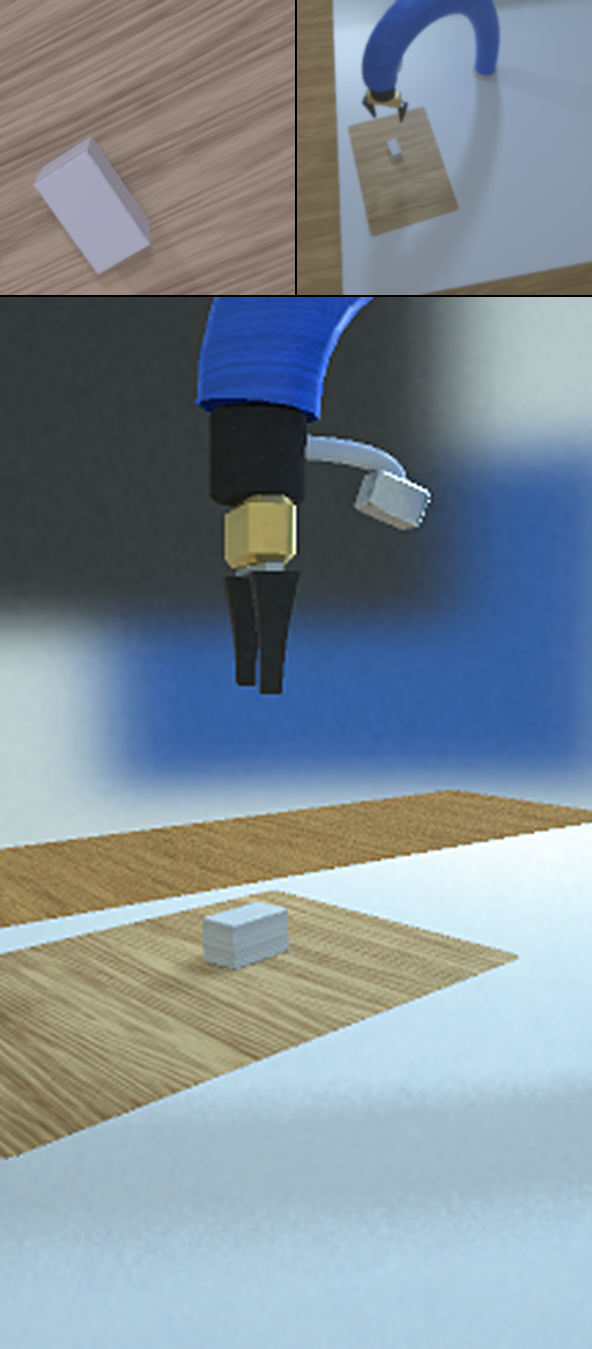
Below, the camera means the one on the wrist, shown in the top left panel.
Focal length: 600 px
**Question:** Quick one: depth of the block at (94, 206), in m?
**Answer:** 0.276 meters

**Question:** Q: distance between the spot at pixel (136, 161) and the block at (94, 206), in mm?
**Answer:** 40 millimeters

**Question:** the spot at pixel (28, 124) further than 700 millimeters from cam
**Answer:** No

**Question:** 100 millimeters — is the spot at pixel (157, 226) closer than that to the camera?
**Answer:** No

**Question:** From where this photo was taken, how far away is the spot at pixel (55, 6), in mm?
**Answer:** 286 millimeters

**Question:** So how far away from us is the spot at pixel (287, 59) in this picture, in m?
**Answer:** 0.295 meters

